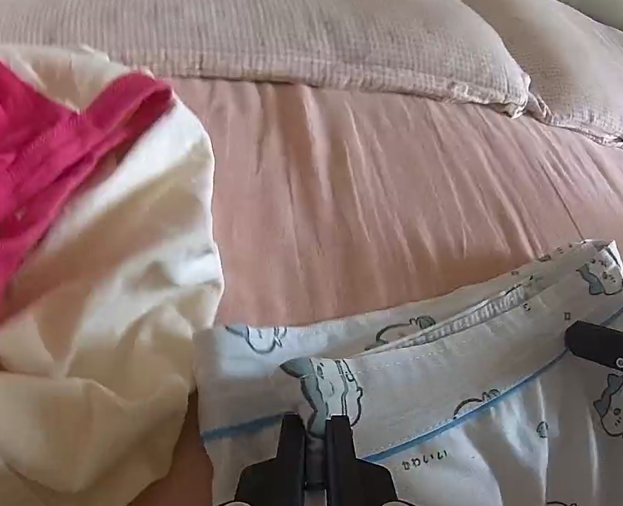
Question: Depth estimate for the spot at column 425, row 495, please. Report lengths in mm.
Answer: 136 millimetres.

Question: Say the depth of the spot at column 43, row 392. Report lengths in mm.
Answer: 110 millimetres.

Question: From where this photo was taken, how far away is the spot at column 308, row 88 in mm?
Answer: 333 millimetres.

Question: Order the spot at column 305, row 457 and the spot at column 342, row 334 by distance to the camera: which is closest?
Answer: The spot at column 305, row 457.

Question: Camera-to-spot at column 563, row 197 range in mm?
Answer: 315 millimetres.

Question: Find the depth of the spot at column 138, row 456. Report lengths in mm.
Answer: 125 millimetres.

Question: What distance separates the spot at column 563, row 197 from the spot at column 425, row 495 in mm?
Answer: 281 millimetres.

